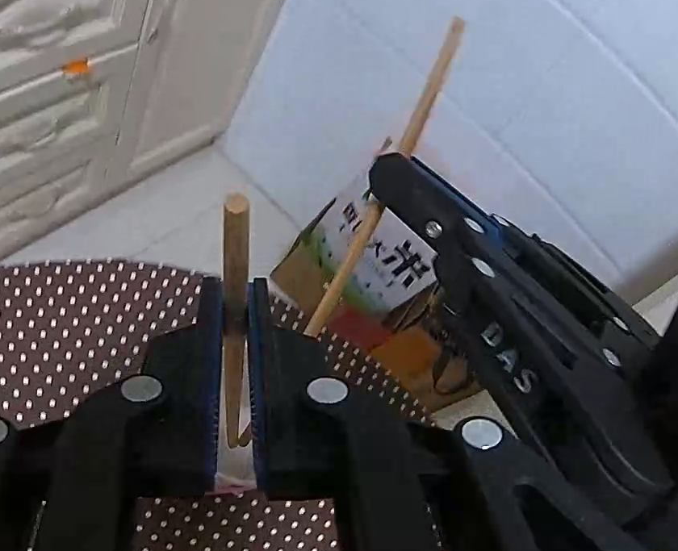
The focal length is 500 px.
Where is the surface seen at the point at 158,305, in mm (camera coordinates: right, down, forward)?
(-132, 25, 356)

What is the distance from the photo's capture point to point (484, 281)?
0.120 m

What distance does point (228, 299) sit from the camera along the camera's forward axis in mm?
121

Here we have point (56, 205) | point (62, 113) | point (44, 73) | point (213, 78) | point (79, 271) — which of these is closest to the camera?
point (79, 271)

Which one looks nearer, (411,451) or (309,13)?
(411,451)

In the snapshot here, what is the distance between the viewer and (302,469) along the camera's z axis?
0.243ft

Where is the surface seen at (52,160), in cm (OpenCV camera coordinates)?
(-51.0, -19.4, 76.8)

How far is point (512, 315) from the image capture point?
11.2 centimetres

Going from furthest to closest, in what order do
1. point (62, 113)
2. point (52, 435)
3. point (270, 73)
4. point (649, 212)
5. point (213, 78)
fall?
point (270, 73) → point (213, 78) → point (649, 212) → point (62, 113) → point (52, 435)

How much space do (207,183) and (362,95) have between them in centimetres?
51.2

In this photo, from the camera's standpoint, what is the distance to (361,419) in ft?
0.258

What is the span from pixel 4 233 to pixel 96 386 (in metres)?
0.729

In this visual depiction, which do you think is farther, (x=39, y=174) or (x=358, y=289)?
(x=358, y=289)

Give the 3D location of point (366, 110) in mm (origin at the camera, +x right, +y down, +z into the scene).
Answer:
(65, -352, 1039)

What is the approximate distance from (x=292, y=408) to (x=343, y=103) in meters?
1.057

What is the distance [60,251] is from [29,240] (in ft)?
0.280

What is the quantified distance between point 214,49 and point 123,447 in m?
0.999

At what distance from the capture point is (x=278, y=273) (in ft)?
3.974

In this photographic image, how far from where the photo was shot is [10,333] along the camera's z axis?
28.9 cm

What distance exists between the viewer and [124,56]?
2.317 ft

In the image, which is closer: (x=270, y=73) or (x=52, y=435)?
(x=52, y=435)

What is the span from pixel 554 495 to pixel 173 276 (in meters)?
0.349

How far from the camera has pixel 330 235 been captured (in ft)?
3.505
